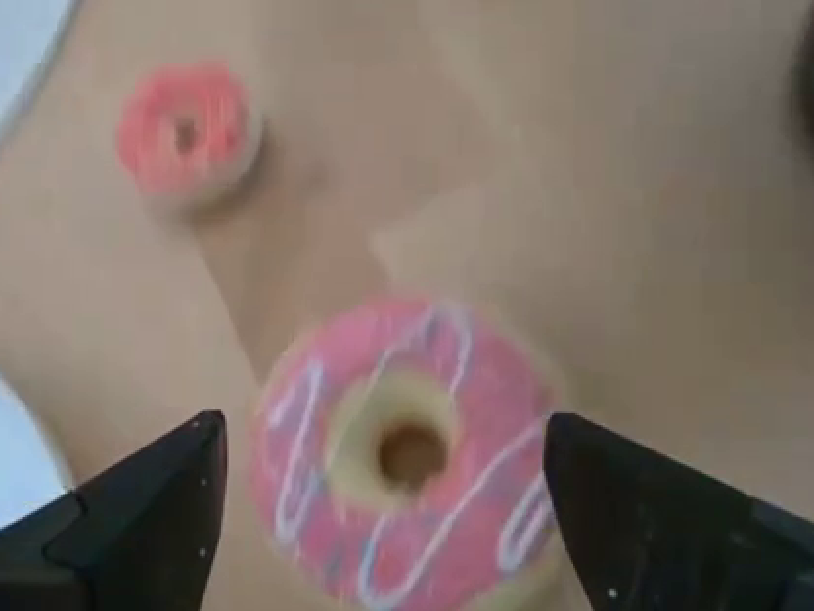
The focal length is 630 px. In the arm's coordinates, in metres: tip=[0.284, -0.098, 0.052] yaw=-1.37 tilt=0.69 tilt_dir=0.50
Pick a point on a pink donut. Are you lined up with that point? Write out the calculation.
Pink donut: at (406, 465)
Going straight down, the gripper lands at: (411, 483)
Gap right in the picture ≈ -0.003 m
Gap up in the picture ≈ 0.006 m
Picture right, in the arm's axes = (cos(yaw), sin(yaw)) = (cos(-1.37), sin(-1.37)) = (0.199, -0.980)
Picture up, in the arm's axes = (-sin(yaw), cos(yaw)) = (0.980, 0.199)
Move = gap right × picture right + gap up × picture up = -0.003 × (0.199, -0.980) + 0.006 × (0.980, 0.199) = (0.005, 0.004) m
Target = tip + move = (0.284, -0.098) + (0.005, 0.004) = (0.289, -0.094) m
Distance to move = √(0.005² + 0.004²) = 0.006 m
Lined up (within 0.02 m)? 0.006 < 0.02, so yes
